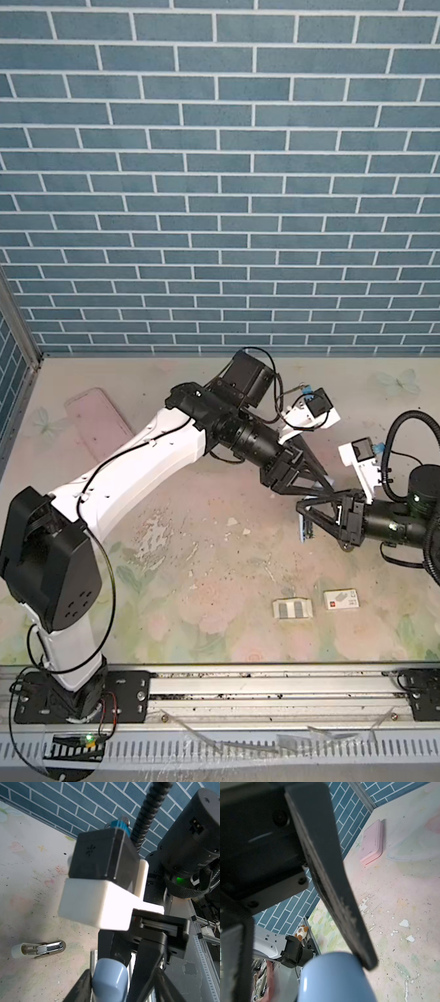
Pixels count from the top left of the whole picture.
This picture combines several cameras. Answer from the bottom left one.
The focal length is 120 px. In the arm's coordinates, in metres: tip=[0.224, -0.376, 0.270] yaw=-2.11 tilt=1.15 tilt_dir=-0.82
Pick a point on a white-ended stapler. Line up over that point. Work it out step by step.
White-ended stapler: pixel (38, 949)
Spot straight below the gripper: (58, 987)
Error right in the picture ~ -0.061 m
Error up in the picture ~ 0.065 m
Picture right, in the arm's axes = (cos(yaw), sin(yaw)) = (cos(-2.11), sin(-2.11)) = (-0.513, -0.858)
Picture up, in the arm's axes = (-sin(yaw), cos(yaw)) = (0.858, -0.513)
Move = error right * picture right + error up * picture up = -0.061 * (-0.513, -0.858) + 0.065 * (0.858, -0.513) = (0.087, 0.019) m
Goal = tip + move = (0.224, -0.376) + (0.087, 0.019) = (0.311, -0.357) m
Distance to move = sqrt(0.087**2 + 0.019**2) = 0.089 m
Lined up before the move (within 0.02 m)? 0.089 >= 0.02, so no
